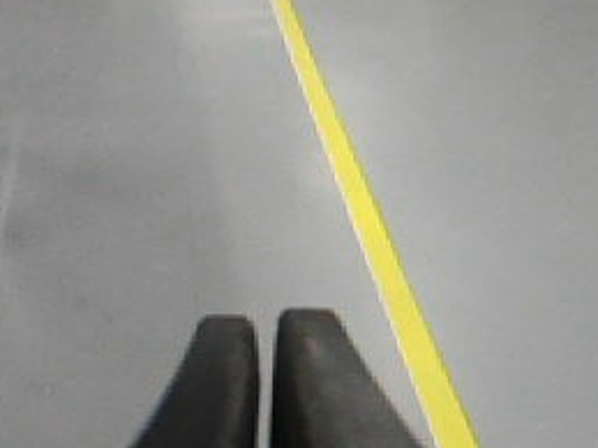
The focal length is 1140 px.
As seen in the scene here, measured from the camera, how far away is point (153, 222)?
83.59 inches

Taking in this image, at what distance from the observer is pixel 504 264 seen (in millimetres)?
2024

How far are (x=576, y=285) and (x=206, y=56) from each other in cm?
129.2

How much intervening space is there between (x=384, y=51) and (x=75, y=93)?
0.835 m

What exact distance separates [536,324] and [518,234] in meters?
0.301

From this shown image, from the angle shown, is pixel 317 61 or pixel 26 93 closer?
pixel 26 93

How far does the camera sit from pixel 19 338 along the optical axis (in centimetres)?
178.5

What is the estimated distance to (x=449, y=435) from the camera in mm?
1610

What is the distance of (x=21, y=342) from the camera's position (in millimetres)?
1778

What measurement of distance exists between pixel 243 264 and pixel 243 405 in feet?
6.233

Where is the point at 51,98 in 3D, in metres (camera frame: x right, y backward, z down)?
(-0.574, -2.634, -0.292)

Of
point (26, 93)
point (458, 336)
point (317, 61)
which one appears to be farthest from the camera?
point (317, 61)

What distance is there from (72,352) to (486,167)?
1.008m

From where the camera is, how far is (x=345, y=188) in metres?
2.256

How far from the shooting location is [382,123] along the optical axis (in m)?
2.554

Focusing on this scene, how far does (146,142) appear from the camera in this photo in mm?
2422

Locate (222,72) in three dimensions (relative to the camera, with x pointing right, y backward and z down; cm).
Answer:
(-18.8, -280.7, -37.5)

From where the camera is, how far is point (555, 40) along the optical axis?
3067mm

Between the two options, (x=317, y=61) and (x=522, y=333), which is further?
(x=317, y=61)

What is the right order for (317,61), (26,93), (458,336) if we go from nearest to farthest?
(458,336), (26,93), (317,61)

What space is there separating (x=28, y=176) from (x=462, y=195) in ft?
2.832

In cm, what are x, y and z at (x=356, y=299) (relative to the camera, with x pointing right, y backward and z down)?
(9.5, -190.7, 12.2)
